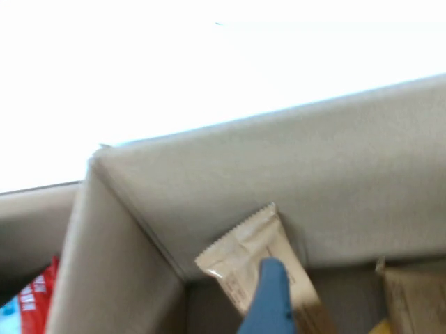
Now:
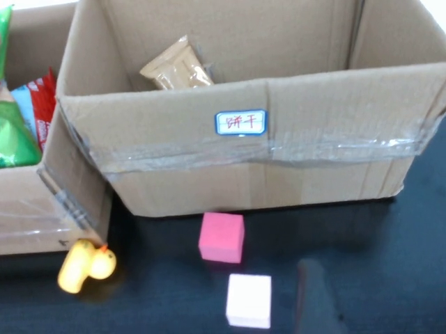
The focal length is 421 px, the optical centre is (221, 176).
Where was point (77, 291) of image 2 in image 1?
out of view
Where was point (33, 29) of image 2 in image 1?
[24, 217]
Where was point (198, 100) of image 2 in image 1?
out of view
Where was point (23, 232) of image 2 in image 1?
out of view
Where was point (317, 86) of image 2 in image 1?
out of view
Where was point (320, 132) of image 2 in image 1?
out of view
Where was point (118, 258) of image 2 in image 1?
out of view
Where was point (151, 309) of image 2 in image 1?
out of view
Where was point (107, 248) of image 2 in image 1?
out of view
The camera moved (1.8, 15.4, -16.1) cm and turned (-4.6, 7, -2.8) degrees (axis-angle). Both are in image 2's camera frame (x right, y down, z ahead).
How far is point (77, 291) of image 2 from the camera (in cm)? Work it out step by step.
Same point in image 1: out of view, so can't triangulate
Depth ≈ 41.3 cm
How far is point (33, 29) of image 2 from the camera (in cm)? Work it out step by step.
Same point in image 1: (24, 217)
Lens distortion: small
With the camera's turn undone = (24, 217) rotated by (4.6, -7, 2.8) degrees = (-43, 173)
Parallax in y = 173 - 29 = 144 px
Pixels from centre = 173 - 176 = -3 px
Depth = (focal length · move down - pixels from centre · move ahead) / parallax = (421 · 15.4 - (-3) · (-16.1)) / 144 = (6483.4 - 48.3) / 144 = 6435.1 / 144 = 44.7 cm
